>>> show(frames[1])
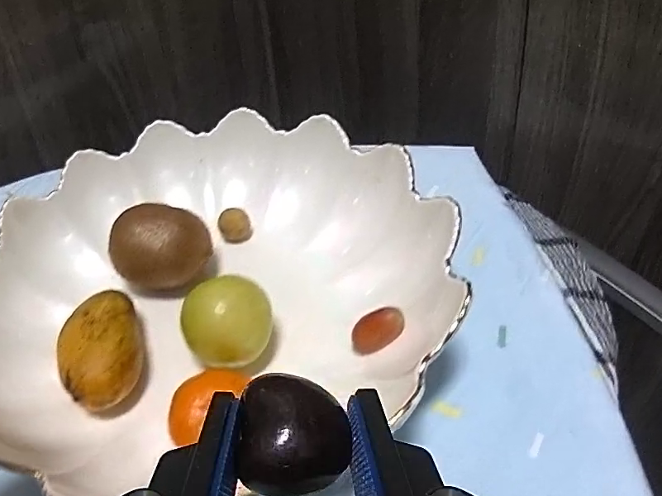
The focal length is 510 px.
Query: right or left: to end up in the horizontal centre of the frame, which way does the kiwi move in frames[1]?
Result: Right.
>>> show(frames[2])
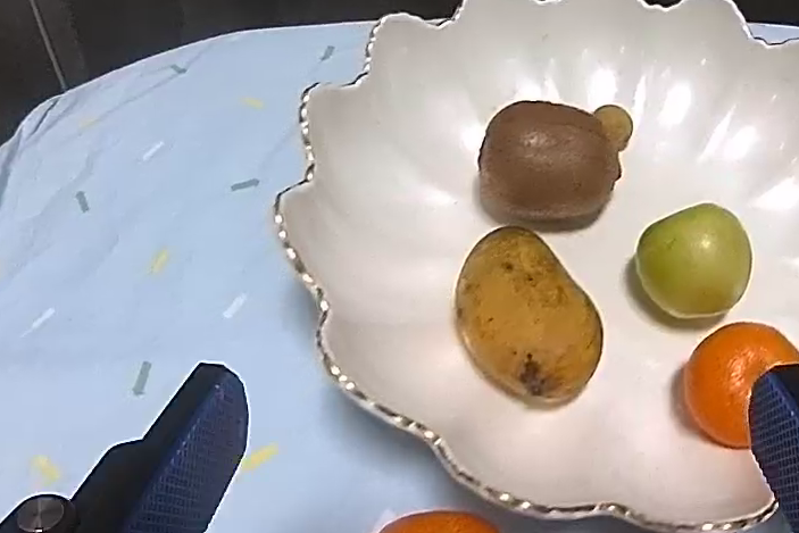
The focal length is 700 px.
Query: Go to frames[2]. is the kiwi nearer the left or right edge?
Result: Right.
